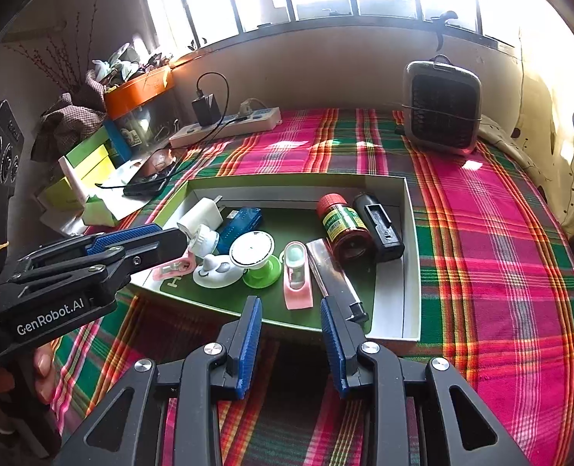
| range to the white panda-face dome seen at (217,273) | 0.173m |
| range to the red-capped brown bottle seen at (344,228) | 0.166m |
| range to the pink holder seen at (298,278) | 0.159m |
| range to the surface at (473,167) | 0.252m |
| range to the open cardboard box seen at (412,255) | 0.148m |
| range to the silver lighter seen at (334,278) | 0.164m |
